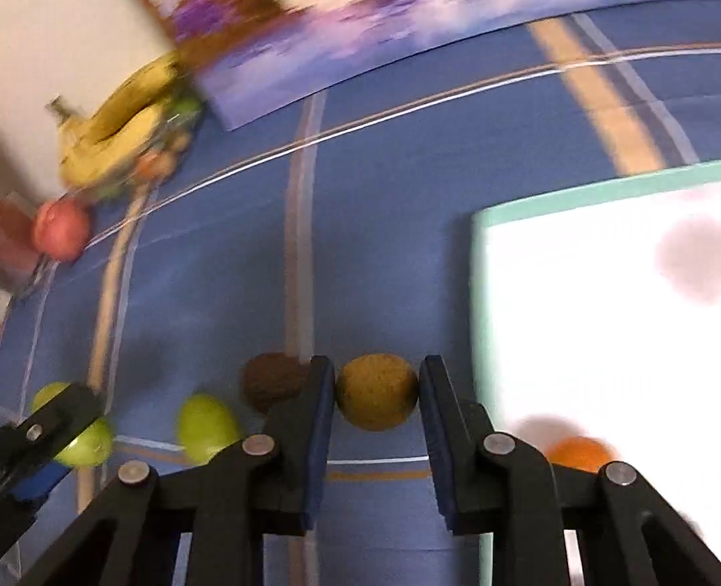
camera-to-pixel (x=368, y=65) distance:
30.5 cm.
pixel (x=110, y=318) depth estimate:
33.4 cm.
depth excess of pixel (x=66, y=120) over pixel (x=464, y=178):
15.0 cm.
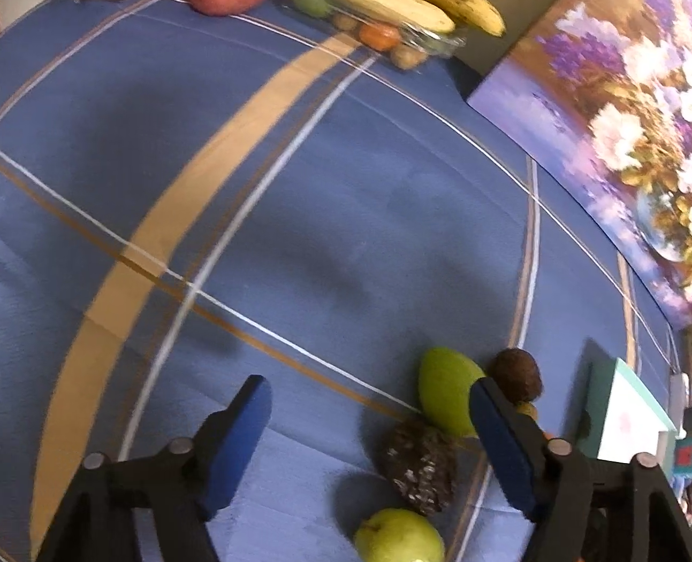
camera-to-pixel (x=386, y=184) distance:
20.6 cm.
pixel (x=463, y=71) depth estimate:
31.3 cm.
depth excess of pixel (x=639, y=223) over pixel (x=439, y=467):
16.0 cm.
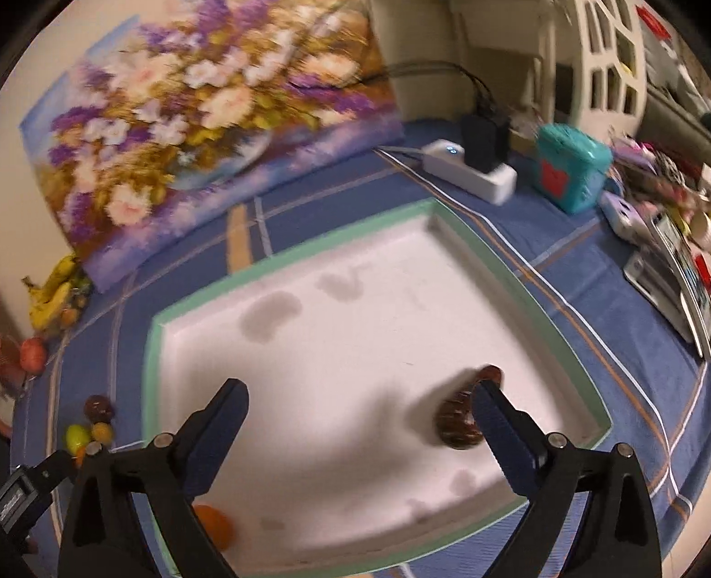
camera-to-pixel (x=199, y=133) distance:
30.0 cm.
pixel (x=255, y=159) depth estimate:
35.1 cm.
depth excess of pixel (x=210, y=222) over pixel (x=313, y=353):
17.1 cm.
